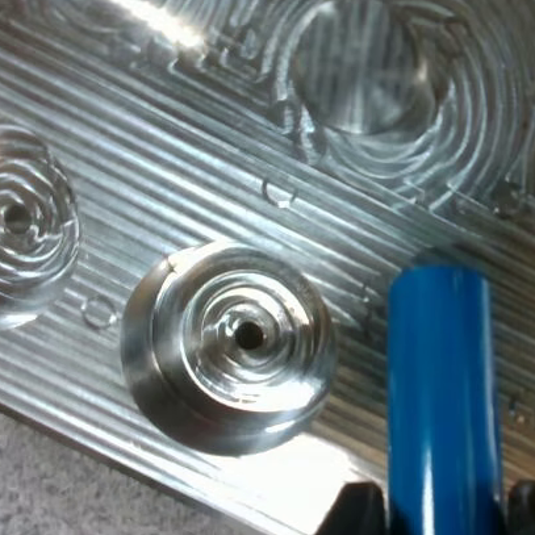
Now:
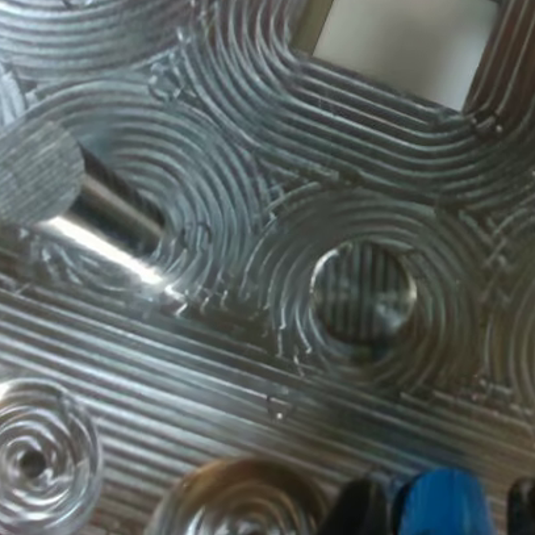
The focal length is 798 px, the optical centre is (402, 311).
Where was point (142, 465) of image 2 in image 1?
[122, 240]
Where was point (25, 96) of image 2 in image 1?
out of view
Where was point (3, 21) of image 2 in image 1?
out of view
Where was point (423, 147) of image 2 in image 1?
out of view
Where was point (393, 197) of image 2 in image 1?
out of view
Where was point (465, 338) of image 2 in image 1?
[502, 138]
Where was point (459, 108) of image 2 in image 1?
out of view
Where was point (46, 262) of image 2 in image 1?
out of view
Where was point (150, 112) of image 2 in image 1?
out of view
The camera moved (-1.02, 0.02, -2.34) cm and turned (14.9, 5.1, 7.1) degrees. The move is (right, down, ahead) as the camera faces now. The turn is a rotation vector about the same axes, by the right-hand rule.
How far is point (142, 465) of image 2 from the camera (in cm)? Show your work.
Match in image 1: (122, 240)
Lens distortion: small
Corrected for the turn = (122, 240) rotated by (-14.9, -5.1, -7.1) degrees = (40, 492)
Disparity in x = 40 - 142 = -102 px
Pixels from centre = 40 - 402 = -362 px
Depth = (focal length * move right - pixels from centre * move ahead) / disparity = (798 * (-1.02) - (-362) * (-2.34)) / (-102) = (-813.96 - 847.08) / (-102) = -1661.04 / (-102) = 16.3 cm
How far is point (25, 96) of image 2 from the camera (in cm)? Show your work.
Match in image 1: out of view, so can't triangulate
Depth: about 16.7 cm
